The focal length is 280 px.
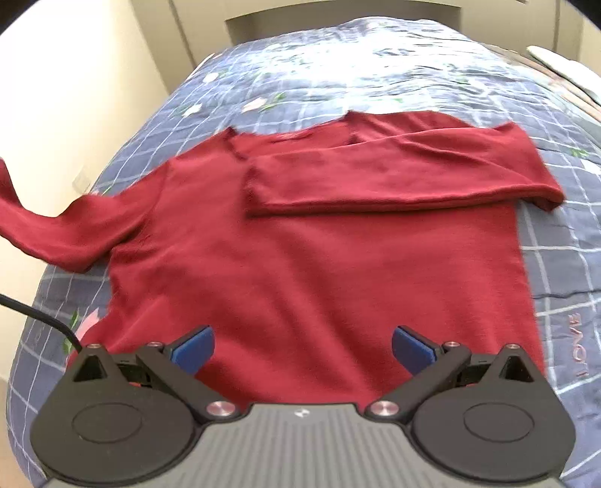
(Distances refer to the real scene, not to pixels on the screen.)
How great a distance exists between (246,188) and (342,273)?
13.5cm

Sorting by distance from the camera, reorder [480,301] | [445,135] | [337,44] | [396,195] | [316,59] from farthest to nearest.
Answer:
1. [337,44]
2. [316,59]
3. [445,135]
4. [396,195]
5. [480,301]

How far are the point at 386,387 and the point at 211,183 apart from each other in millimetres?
282

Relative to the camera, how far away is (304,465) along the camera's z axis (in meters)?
0.040

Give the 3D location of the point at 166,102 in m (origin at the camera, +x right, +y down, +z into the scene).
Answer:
(-0.374, -0.433, 0.602)

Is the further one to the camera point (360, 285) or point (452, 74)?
point (452, 74)

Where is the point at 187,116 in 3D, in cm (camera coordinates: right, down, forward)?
(-24.4, -30.1, 48.8)

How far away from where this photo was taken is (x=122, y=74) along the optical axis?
107.5cm

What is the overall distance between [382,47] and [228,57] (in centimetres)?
51.6

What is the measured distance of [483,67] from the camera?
1.441 feet

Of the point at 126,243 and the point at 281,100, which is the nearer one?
the point at 126,243

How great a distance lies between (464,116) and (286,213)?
0.308 m

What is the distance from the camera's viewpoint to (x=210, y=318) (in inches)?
8.38

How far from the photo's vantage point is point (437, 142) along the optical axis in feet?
0.896

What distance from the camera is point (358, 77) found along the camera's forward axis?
468 millimetres

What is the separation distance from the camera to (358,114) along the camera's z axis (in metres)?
0.344

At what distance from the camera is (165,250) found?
26.7 cm

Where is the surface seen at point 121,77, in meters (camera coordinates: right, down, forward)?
(-1.045, -1.047, 1.071)

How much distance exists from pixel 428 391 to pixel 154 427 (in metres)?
0.066

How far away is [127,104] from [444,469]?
5.951 feet

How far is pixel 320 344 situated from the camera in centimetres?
18.3

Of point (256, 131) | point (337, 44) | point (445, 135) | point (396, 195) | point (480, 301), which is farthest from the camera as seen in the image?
point (337, 44)

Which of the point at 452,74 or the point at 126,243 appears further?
the point at 452,74
